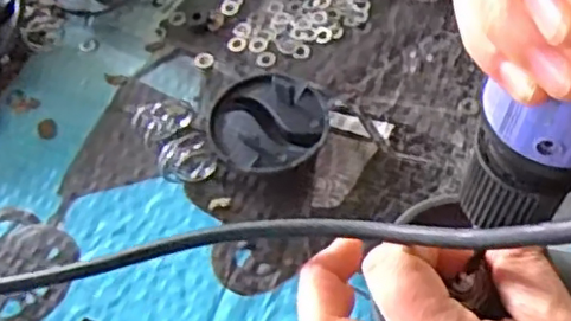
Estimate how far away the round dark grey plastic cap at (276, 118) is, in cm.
36.5
